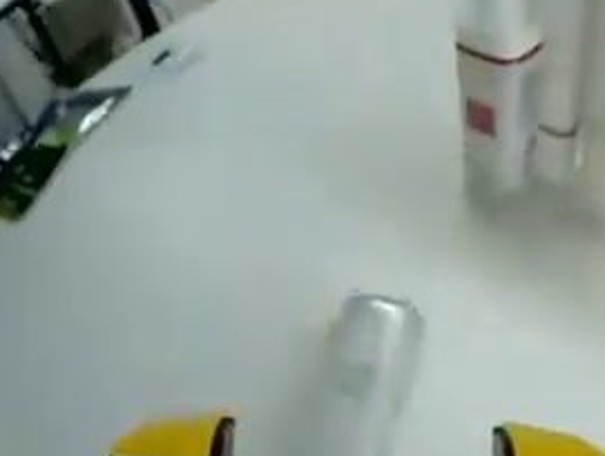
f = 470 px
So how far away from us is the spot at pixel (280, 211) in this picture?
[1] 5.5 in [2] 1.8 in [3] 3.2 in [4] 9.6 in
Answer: [4]
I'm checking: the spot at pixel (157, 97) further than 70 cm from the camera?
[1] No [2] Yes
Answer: [1]
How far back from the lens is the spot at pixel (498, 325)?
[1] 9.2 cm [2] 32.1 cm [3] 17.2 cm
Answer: [3]
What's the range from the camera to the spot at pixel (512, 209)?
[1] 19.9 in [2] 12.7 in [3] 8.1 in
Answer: [3]
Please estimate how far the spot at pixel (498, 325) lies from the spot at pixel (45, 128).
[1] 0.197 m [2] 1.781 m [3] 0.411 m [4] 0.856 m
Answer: [3]
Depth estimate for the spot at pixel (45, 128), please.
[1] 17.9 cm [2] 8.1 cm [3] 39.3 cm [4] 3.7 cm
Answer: [3]
